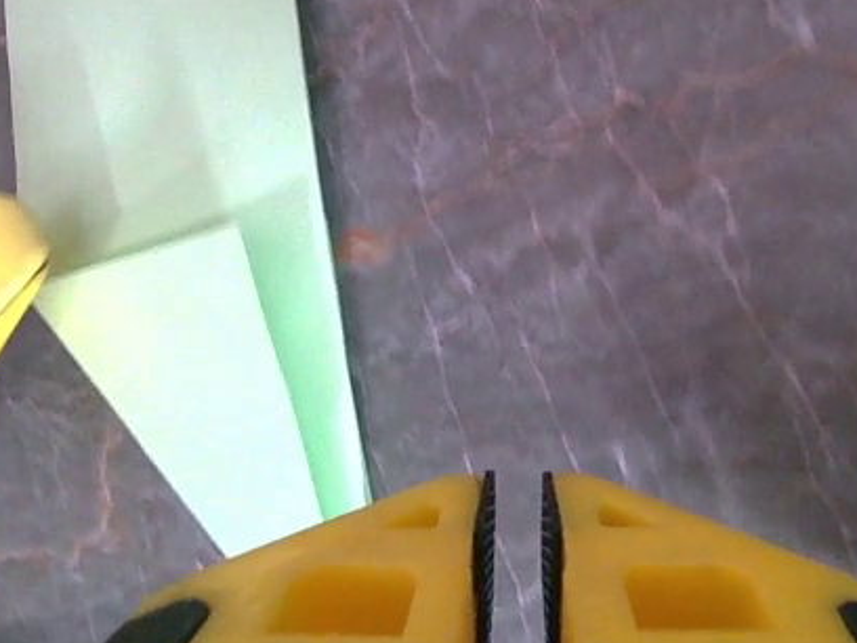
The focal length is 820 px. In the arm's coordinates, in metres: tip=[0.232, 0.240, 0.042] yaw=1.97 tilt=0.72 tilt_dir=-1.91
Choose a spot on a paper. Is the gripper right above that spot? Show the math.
Paper: pixel (154, 32)
Where the gripper would land: (630, 452)
Gap right in the image: about -0.095 m
Gap up in the image: about 0.070 m
Image right, in the arm's axes = (cos(yaw), sin(yaw)) = (cos(1.97), sin(1.97)) = (-0.389, 0.921)
Image up, in the arm's axes = (-sin(yaw), cos(yaw)) = (-0.921, -0.389)
Move = gap right * image right + gap up * image up = -0.095 * (-0.389, 0.921) + 0.070 * (-0.921, -0.389) = (-0.028, -0.115) m
Target = tip + move = (0.232, 0.240) + (-0.028, -0.115) = (0.204, 0.125) m
Length of the move = sqrt((-0.028)^2 + (-0.115)^2) = 0.118 m
Lined up (within 0.02 m)? 0.118 >= 0.02, so no
